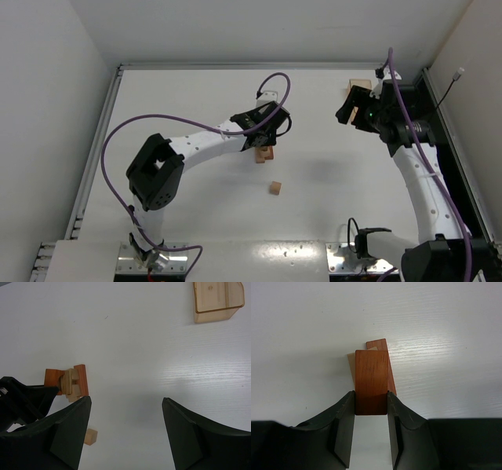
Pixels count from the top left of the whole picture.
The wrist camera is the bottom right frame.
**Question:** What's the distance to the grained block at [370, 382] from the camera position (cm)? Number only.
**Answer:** 13.9

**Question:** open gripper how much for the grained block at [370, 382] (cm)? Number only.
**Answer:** 2.9

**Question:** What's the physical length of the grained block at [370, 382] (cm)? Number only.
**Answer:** 5.9

